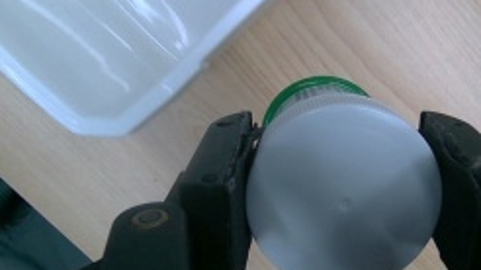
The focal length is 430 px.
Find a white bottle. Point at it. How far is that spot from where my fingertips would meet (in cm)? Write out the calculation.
Where the fingertips would meet: pixel (336, 147), depth ~ 11.2 cm
White bottle: pixel (345, 179), depth ~ 8.5 cm
Ahead = object depth - fingertip depth = 8.5 - 11.2 = -2.7 cm
Right of the fingertips ~ 0.0 cm
Down from the fingertips ~ 0.5 cm
Total distance = sqrt(ahead**2 + right**2 + down**2) = sqrt((-2.7)**2 + 0.0**2 + 0.5**2) = 2.7 cm
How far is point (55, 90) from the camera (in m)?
0.277
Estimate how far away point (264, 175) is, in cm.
8.6
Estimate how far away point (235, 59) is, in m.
0.275
